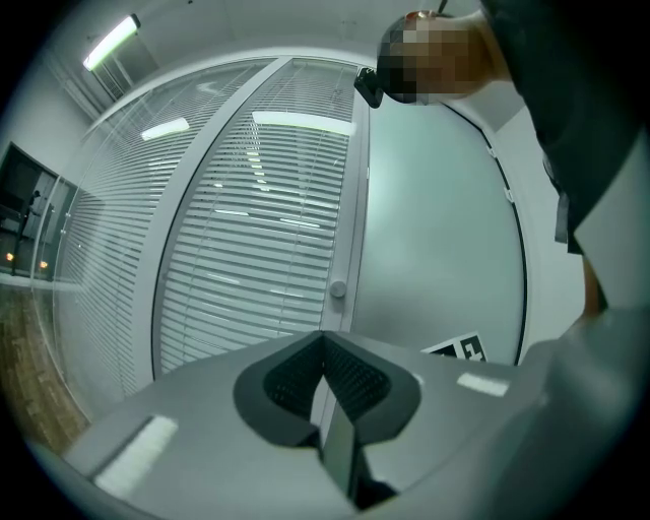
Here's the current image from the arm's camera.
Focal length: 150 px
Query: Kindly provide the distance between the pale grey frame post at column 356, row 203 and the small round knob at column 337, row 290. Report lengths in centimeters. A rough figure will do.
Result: 19
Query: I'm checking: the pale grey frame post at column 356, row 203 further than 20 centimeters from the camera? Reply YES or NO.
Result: YES.
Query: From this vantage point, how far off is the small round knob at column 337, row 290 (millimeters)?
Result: 283
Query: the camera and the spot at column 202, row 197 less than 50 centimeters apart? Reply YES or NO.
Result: YES.
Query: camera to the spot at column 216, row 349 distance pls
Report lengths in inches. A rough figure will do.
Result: 10
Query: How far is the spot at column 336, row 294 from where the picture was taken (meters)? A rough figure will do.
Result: 0.28
